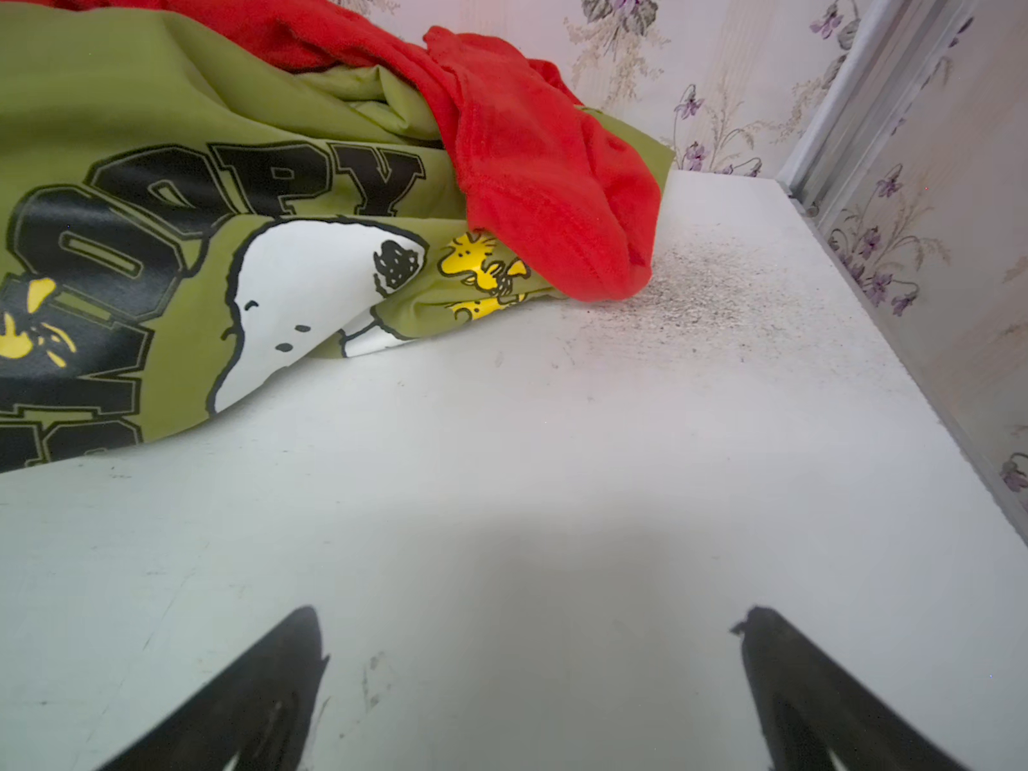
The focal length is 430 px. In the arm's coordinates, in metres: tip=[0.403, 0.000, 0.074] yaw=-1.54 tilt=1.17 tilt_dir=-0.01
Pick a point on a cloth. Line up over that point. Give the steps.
Cloth: at (171, 210)
Going straight down, the gripper lands at: (506, 679)
Gap right in the image ~ -0.113 m
Gap up in the image ~ 0.106 m
Image right, in the arm's axes = (cos(yaw), sin(yaw)) = (cos(-1.54), sin(-1.54)) = (0.031, -1.000)
Image up, in the arm's axes = (-sin(yaw), cos(yaw)) = (1.000, 0.031)
Move = gap right * image right + gap up * image up = -0.113 * (0.031, -1.000) + 0.106 * (1.000, 0.031) = (0.102, 0.116) m
Target = tip + move = (0.403, 0.000) + (0.102, 0.116) = (0.505, 0.116) m
Distance to move = sqrt(0.102**2 + 0.116**2) = 0.154 m
Lined up before the move (within 0.02 m)? 0.154 >= 0.02, so no
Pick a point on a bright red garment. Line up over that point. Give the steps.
Bright red garment: at (561, 188)
Going straight down, the gripper lands at: (506, 679)
Gap right in the image ~ 0.017 m
Gap up in the image ~ 0.167 m
Image right, in the arm's axes = (cos(yaw), sin(yaw)) = (cos(-1.54), sin(-1.54)) = (0.031, -1.000)
Image up, in the arm's axes = (-sin(yaw), cos(yaw)) = (1.000, 0.031)
Move = gap right * image right + gap up * image up = 0.017 * (0.031, -1.000) + 0.167 * (1.000, 0.031) = (0.168, -0.012) m
Target = tip + move = (0.403, 0.000) + (0.168, -0.012) = (0.571, -0.012) m
Distance to move = sqrt(0.168**2 + (-0.012)**2) = 0.168 m
Lined up before the move (within 0.02 m)? 0.168 >= 0.02, so no
